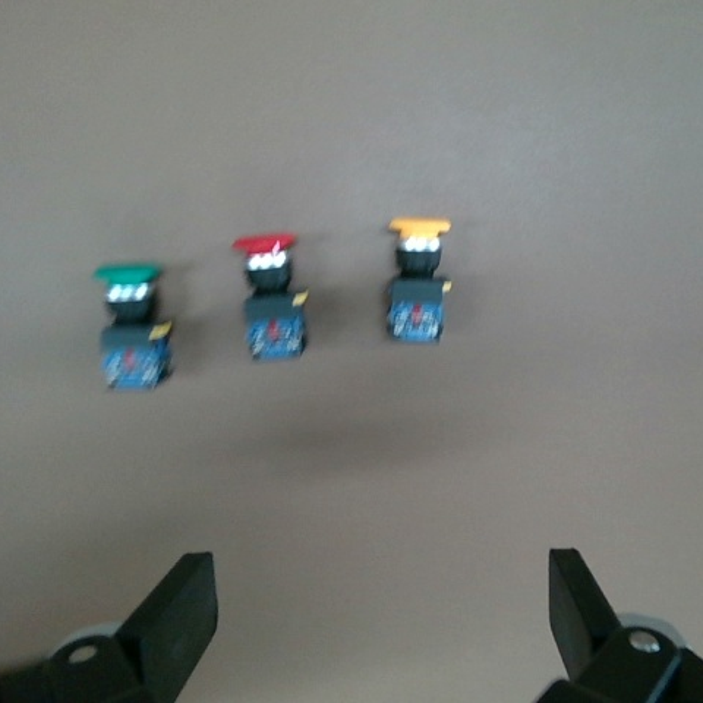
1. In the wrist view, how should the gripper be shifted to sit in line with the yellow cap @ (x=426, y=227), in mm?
Right: 18 millimetres; up: 116 millimetres
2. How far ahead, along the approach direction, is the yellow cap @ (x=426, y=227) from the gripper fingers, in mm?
209 millimetres
